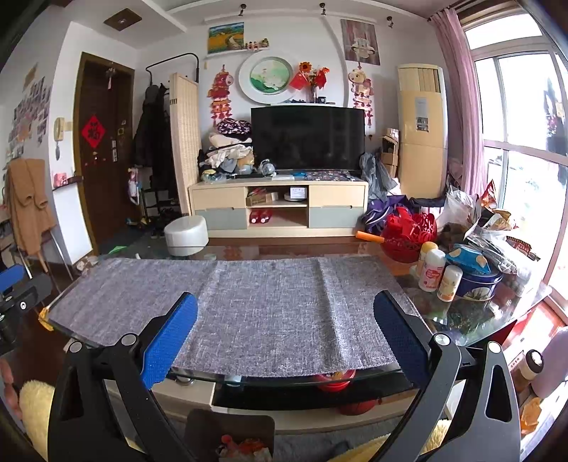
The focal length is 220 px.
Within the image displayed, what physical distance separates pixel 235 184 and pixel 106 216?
1628 mm

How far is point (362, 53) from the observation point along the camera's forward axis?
1604 mm

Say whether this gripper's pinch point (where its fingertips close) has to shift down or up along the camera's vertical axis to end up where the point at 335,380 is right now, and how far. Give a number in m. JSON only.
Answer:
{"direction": "down", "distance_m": 0.198}

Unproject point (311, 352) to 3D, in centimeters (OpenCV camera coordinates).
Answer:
(4.9, 20.8, 34.3)

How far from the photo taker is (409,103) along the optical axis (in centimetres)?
147.7

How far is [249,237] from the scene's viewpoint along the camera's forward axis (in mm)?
1822

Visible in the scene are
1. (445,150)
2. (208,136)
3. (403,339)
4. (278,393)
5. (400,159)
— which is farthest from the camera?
(208,136)

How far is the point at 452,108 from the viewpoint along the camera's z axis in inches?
51.19

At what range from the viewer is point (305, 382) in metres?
0.29

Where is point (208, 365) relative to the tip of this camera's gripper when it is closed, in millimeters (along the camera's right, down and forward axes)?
(-130, 190, 181)

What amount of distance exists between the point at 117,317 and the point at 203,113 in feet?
6.99

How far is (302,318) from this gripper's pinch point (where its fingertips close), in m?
0.33

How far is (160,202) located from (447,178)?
9.474ft

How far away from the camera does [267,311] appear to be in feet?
1.49

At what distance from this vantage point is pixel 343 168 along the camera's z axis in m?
1.96

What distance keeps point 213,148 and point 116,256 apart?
4.776 ft

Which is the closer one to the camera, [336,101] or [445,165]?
[445,165]

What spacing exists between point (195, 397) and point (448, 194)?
3.308ft

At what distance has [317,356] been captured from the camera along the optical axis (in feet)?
1.09

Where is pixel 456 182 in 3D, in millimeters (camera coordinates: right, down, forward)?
(1581, -470, 1502)

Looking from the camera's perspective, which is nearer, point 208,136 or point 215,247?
point 215,247

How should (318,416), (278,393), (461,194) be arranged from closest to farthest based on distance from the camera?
(278,393) < (318,416) < (461,194)

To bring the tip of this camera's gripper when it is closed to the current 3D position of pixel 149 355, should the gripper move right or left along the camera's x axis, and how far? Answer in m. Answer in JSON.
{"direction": "left", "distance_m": 0.050}

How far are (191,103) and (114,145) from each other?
1.22 m

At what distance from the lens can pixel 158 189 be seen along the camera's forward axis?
200.8cm

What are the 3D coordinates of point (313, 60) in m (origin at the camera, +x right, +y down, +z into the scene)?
(0.306, -1.754, 1.684)
